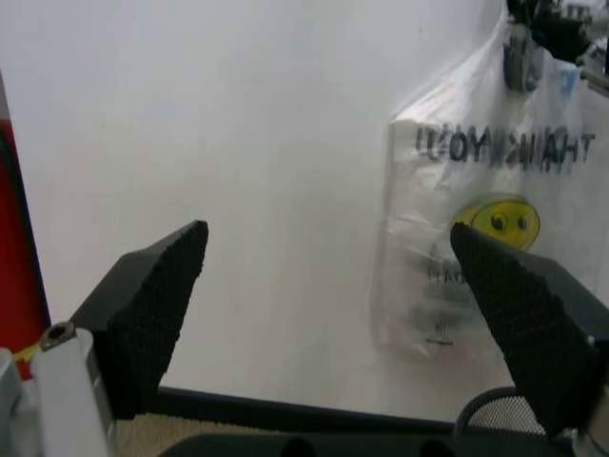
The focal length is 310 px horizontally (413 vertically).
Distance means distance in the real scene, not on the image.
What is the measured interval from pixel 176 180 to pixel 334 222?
0.877 ft

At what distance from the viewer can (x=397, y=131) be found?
0.46 metres

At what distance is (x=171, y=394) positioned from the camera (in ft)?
2.03

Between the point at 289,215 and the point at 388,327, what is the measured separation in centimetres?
21.3

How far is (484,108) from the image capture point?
0.42 m

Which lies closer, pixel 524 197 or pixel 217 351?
pixel 524 197

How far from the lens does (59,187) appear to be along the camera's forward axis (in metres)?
0.54

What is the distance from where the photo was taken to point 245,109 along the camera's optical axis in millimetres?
477

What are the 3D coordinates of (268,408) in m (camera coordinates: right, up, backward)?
(-0.067, -0.260, -0.601)

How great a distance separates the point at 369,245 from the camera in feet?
1.67

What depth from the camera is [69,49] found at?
18.86 inches

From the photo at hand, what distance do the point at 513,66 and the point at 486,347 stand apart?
31.9 centimetres

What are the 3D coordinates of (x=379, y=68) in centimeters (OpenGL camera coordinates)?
(11.0, 17.6, -44.6)

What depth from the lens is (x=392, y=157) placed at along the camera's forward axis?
0.46 meters

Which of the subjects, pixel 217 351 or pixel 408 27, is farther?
pixel 217 351

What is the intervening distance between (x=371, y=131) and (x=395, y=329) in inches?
9.42

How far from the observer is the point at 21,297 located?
596 millimetres

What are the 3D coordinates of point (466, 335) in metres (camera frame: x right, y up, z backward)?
(0.255, -0.123, -0.482)

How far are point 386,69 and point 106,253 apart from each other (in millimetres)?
534

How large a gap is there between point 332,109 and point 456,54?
181mm

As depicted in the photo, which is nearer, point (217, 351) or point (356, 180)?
point (356, 180)
